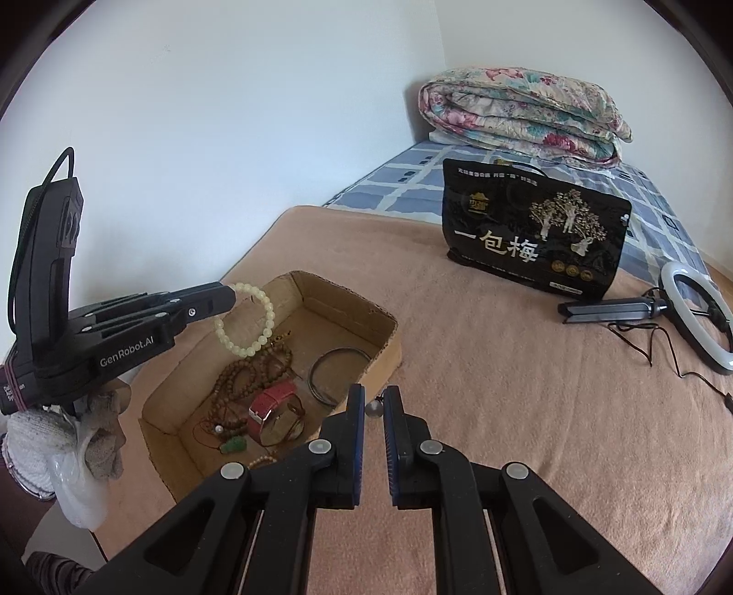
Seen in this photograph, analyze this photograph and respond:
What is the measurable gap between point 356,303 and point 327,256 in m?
0.182

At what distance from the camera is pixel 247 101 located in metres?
0.364

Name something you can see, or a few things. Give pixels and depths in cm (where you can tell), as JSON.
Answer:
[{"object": "small grey bead earring", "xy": [374, 409]}, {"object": "dark bangle", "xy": [337, 375]}, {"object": "box", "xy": [380, 362], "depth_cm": 23.7}, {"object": "black printed bag", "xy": [534, 233], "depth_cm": 28.3}, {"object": "brown blanket", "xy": [527, 412], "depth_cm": 23.0}, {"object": "red-strapped watch", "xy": [275, 408], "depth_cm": 21.7}]

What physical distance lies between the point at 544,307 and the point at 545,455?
0.186 meters

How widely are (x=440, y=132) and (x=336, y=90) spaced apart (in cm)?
45.7

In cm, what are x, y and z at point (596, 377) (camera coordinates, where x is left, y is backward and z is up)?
(-25.1, -23.1, -6.6)

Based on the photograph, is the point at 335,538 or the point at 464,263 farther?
the point at 464,263

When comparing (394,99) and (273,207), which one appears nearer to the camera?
(273,207)

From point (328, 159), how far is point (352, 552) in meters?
0.719

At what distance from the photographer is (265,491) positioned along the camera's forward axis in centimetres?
6.2

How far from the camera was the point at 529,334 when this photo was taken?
28.7cm

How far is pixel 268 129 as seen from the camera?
43.3 cm

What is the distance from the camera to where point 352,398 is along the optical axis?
0.108 m

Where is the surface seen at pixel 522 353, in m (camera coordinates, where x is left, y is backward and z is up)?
(-0.168, -0.274, -0.038)

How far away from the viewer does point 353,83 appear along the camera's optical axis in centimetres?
55.0

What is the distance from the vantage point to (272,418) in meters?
0.238

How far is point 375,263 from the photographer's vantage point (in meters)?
0.408

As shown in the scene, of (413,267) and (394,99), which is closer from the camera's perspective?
(413,267)
